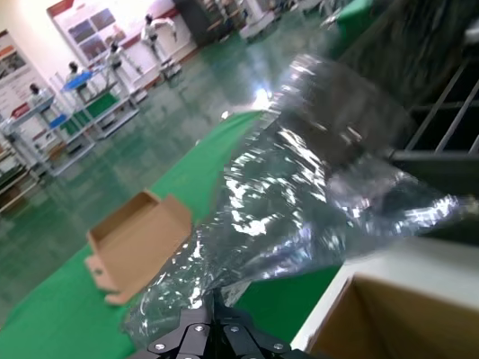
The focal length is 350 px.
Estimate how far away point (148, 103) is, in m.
7.455
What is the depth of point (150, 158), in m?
4.558
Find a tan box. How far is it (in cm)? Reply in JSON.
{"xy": [137, 238], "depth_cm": 99.6}
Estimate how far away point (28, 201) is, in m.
6.133
